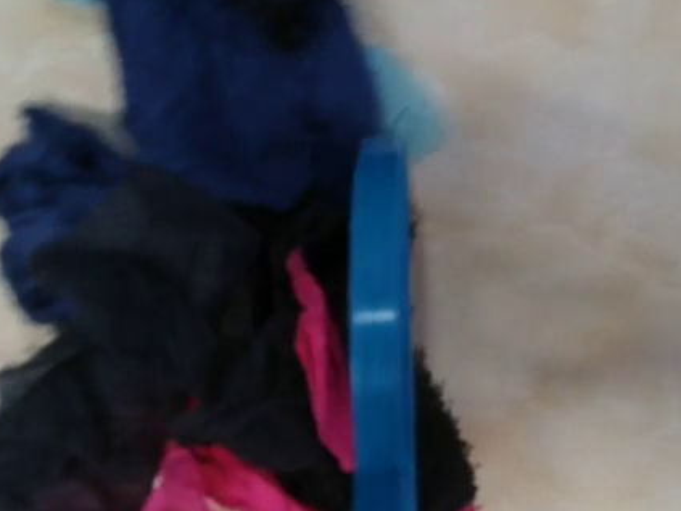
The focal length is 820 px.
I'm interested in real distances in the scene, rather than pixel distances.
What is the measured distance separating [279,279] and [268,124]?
0.121ft

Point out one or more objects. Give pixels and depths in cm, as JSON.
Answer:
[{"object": "brush", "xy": [382, 361], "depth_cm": 12.4}]

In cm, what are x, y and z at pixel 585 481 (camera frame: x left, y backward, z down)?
(-6.3, -20.6, 5.9)

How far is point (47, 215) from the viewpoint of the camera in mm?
188

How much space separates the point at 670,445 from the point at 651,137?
81 mm

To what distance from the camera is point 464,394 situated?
8.08 inches

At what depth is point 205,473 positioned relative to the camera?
0.20 metres

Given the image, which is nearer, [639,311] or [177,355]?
[177,355]

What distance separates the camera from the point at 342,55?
0.19 meters

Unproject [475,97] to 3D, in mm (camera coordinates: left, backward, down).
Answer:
(-34, -204, -40)

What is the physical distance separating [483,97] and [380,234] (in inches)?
3.35

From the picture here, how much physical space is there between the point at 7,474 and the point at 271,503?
64 mm

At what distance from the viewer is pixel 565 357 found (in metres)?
0.20

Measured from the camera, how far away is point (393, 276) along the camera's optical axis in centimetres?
12.8

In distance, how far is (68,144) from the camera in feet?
0.63

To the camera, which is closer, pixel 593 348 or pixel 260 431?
pixel 260 431

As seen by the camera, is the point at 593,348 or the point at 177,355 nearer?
the point at 177,355

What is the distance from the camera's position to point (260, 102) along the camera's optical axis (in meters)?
0.19
